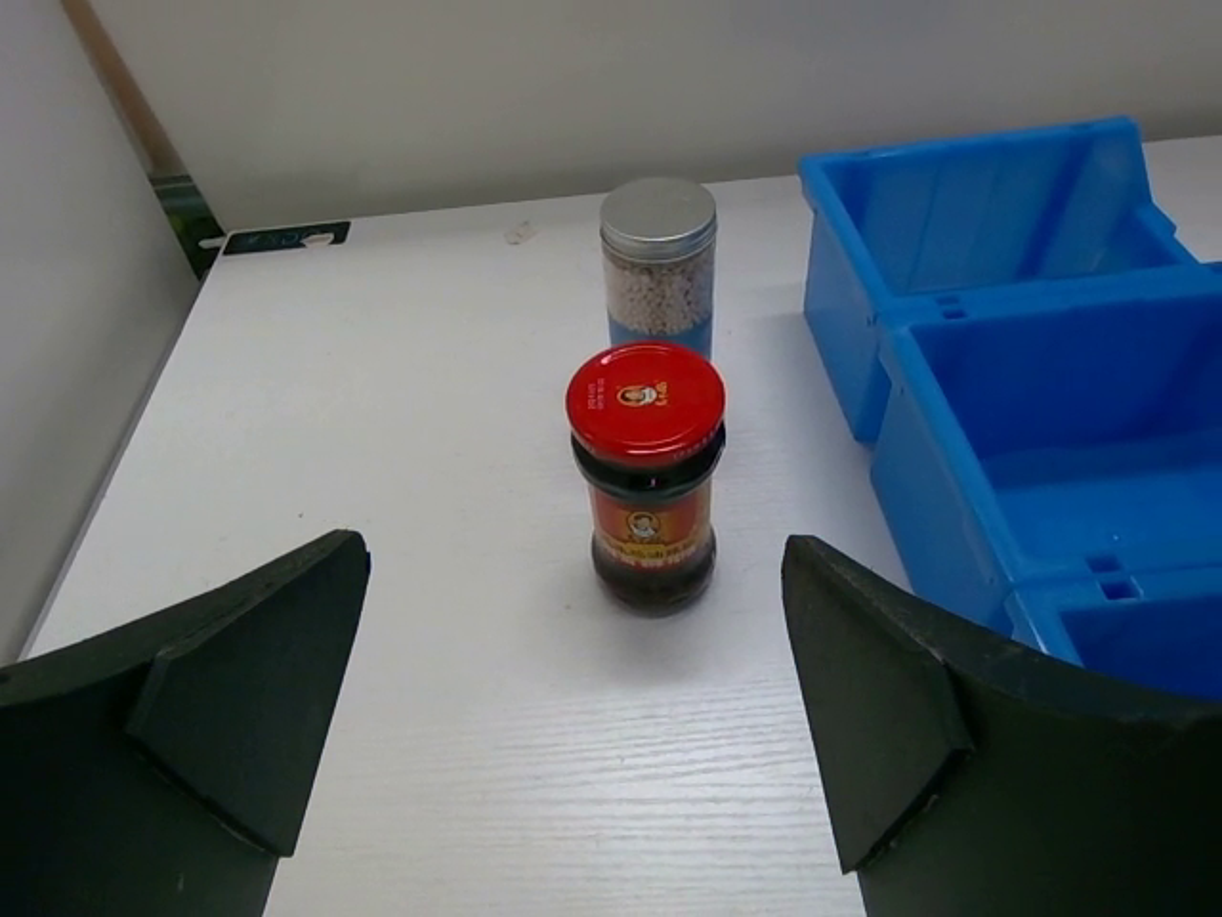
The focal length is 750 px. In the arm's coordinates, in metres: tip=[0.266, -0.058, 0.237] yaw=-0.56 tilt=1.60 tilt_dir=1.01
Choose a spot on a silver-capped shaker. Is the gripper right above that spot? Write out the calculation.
Silver-capped shaker: pixel (659, 266)
Spot straight below the gripper: (617, 851)
Offset right in the picture ≈ 0.028 m
Offset up in the picture ≈ 0.228 m
Picture right, in the arm's axes = (cos(yaw), sin(yaw)) = (cos(-0.56), sin(-0.56)) = (0.847, -0.531)
Picture up, in the arm's axes = (-sin(yaw), cos(yaw)) = (0.531, 0.847)
Move = offset right * picture right + offset up * picture up = 0.028 * (0.847, -0.531) + 0.228 * (0.531, 0.847) = (0.145, 0.178) m
New position = tip + move = (0.266, -0.058) + (0.145, 0.178) = (0.411, 0.120) m
Distance to move = sqrt(0.145^2 + 0.178^2) = 0.230 m
Lined up (within 0.02 m)? 0.230 >= 0.02, so no
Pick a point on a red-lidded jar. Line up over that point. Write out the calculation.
Red-lidded jar: pixel (648, 478)
Spot straight below the gripper: (617, 851)
Offset right in the picture ≈ 0.018 m
Offset up in the picture ≈ 0.110 m
Picture right, in the arm's axes = (cos(yaw), sin(yaw)) = (cos(-0.56), sin(-0.56)) = (0.847, -0.531)
Picture up, in the arm's axes = (-sin(yaw), cos(yaw)) = (0.531, 0.847)
Move = offset right * picture right + offset up * picture up = 0.018 * (0.847, -0.531) + 0.110 * (0.531, 0.847) = (0.074, 0.084) m
New position = tip + move = (0.266, -0.058) + (0.074, 0.084) = (0.340, 0.026) m
Distance to move = sqrt(0.074^2 + 0.084^2) = 0.112 m
Lined up before the move (within 0.02 m)? 0.112 >= 0.02, so no
